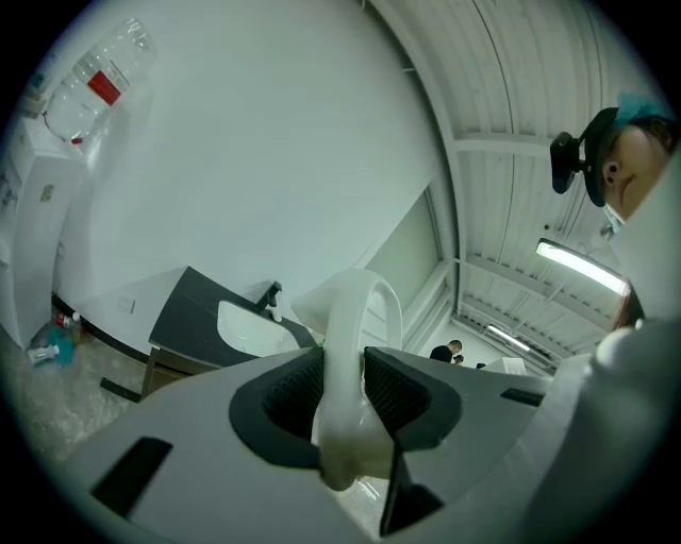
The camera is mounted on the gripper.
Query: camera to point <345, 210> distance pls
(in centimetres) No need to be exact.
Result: Approximately 89 centimetres
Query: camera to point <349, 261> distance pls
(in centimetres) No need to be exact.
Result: Approximately 104 centimetres
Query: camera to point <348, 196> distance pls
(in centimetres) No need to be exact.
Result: Approximately 86 centimetres
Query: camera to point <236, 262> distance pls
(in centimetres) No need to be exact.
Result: Approximately 66 centimetres
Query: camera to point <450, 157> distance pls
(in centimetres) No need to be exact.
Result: Approximately 112 centimetres
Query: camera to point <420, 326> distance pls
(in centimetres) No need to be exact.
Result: Approximately 283 centimetres
